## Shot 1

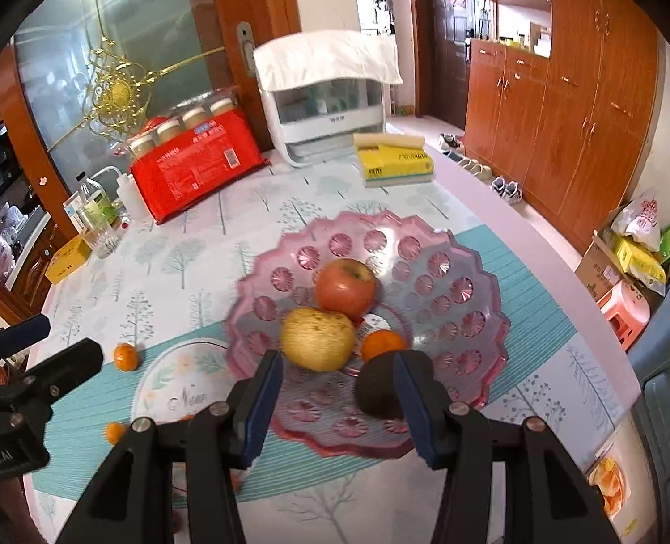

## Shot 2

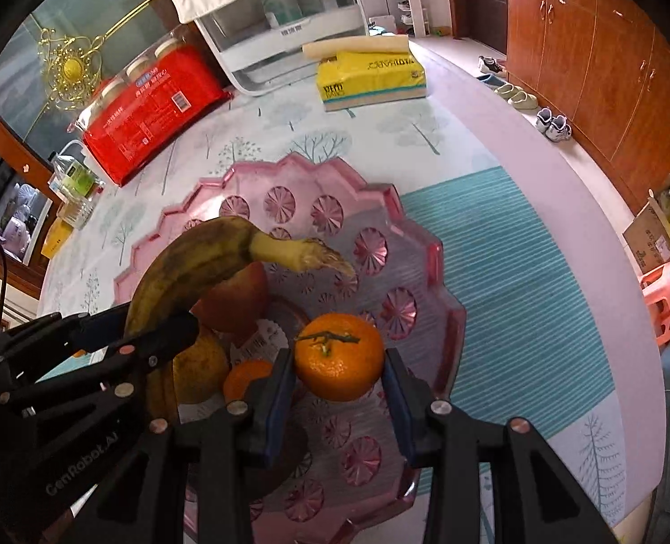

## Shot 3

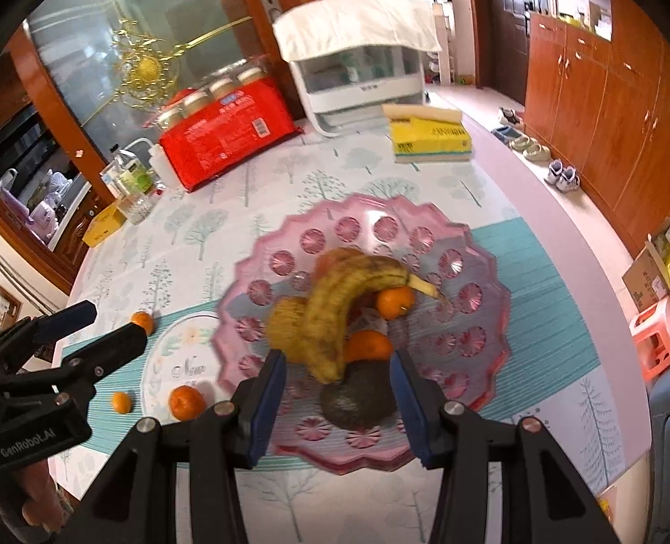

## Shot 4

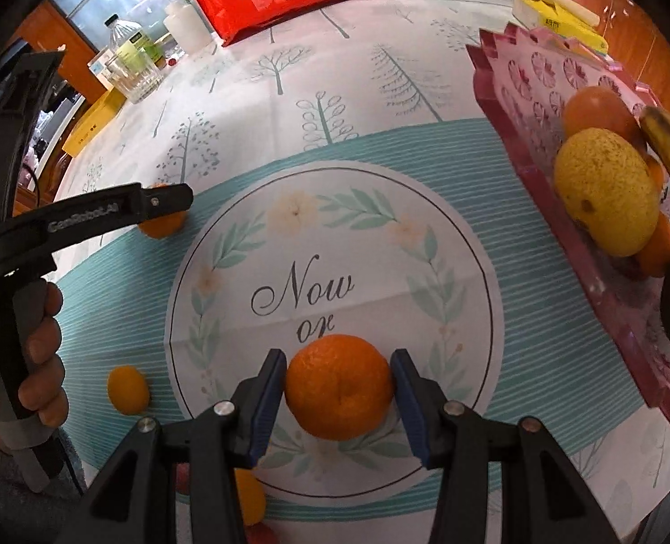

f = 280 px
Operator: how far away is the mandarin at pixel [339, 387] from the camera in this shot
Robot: approx. 96mm
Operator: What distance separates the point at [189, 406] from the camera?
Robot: approx. 141mm
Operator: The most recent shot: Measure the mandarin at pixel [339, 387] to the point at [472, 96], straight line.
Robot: approx. 227mm
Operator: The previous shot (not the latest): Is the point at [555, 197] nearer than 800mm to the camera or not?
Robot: nope
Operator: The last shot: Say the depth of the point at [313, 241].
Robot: approx. 155mm
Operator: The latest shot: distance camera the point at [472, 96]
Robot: approx. 167mm
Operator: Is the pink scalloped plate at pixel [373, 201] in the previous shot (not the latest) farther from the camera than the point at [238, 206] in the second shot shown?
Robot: yep
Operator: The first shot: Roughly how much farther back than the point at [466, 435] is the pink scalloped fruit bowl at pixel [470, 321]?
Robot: approx. 191mm
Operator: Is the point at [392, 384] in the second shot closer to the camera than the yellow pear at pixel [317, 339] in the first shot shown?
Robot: yep
